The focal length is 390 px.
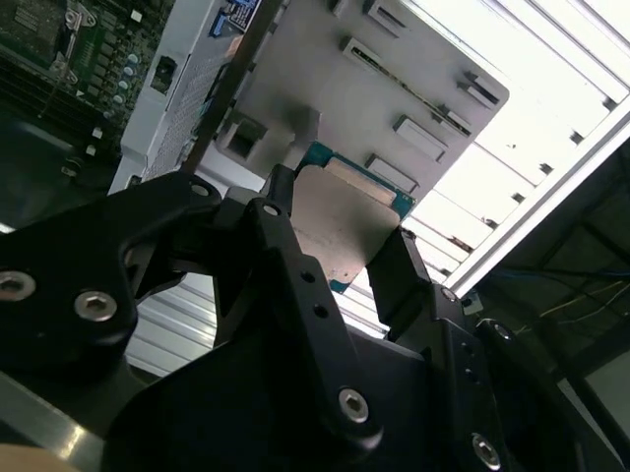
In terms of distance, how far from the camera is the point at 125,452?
51 millimetres

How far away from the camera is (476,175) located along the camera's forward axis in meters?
0.41

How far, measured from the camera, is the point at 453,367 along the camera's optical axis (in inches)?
3.28

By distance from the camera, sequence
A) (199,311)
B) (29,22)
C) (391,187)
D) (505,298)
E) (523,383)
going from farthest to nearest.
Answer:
1. (505,298)
2. (199,311)
3. (29,22)
4. (391,187)
5. (523,383)

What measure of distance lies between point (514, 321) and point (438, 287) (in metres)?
1.60

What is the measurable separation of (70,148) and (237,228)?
37.2cm

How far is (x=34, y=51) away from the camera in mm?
346

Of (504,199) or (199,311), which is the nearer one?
(504,199)

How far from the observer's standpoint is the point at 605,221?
1.26m

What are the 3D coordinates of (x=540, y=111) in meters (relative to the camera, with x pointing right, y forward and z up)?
(0.225, 0.381, 0.121)

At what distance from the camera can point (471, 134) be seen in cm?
38.1

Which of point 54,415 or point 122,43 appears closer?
point 54,415

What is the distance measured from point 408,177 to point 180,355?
1.297 ft

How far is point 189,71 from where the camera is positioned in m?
0.23

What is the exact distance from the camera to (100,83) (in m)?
0.35

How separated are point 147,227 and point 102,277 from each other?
1.8 cm

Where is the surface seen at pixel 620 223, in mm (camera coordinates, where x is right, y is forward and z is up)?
(1009, 1265, 34)

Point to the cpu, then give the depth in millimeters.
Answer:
[346,221], 145 millimeters
